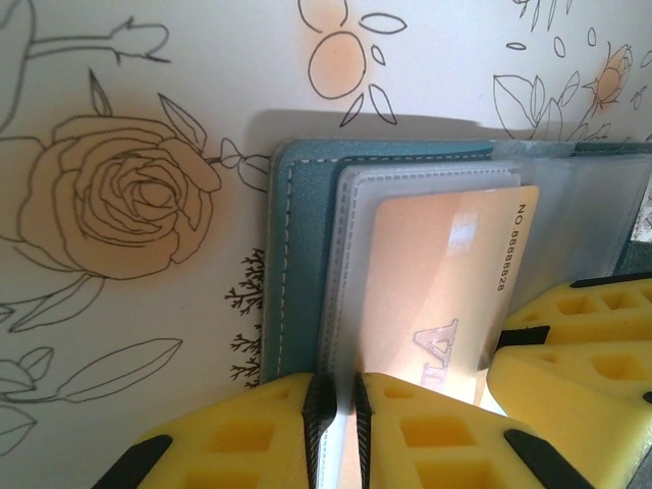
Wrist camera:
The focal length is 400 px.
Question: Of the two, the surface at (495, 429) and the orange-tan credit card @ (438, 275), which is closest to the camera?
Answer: surface at (495, 429)

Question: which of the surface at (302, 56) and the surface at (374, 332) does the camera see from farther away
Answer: surface at (374, 332)

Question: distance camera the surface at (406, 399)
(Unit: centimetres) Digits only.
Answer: 7.4

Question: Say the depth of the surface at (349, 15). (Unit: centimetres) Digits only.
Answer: 7.0

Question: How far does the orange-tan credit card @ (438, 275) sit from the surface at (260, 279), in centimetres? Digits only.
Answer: 4.2

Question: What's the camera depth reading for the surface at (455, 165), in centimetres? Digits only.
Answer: 8.6

